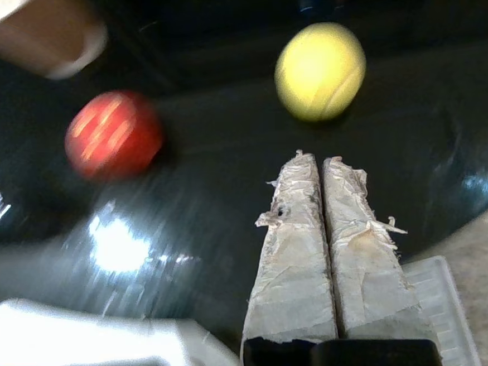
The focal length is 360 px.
The tennis ball at (319, 71) is not as close as the red ball at (112, 134) to which side edge of the photo, left or right? left
If the tennis ball at (319, 71) is towed to the right on screen, is it being pulled toward the red ball at (112, 134)? no
